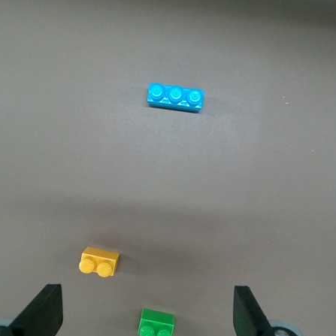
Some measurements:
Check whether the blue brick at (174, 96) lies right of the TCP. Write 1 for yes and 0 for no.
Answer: 1
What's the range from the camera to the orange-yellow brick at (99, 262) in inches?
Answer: 20.4 in.
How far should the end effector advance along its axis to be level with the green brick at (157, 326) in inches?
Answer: 13.6 in.
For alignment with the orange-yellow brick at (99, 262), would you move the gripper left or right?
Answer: Left.
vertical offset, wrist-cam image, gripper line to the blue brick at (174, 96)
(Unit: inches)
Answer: Up: 6.9 in.
